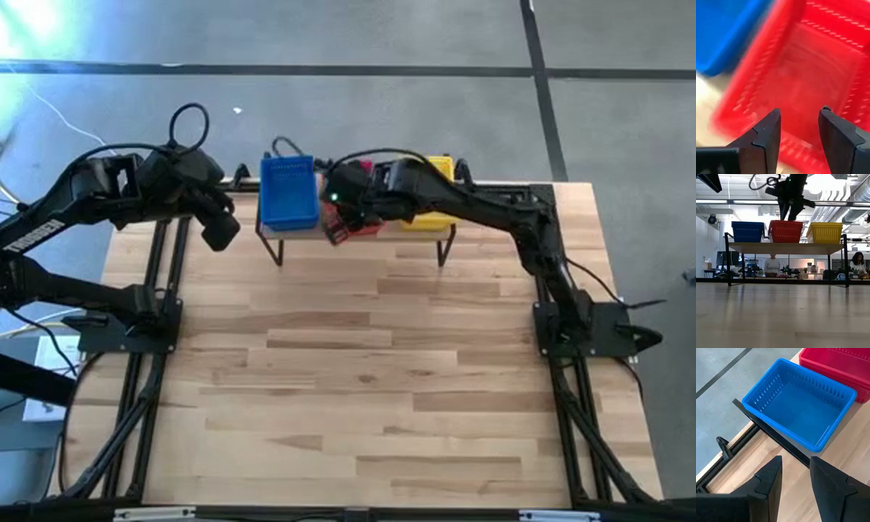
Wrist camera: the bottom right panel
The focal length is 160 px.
Prompt: Say whether the blue basket located at x=801, y=403 is less than 30 inches from the pincer tips.
Response: yes

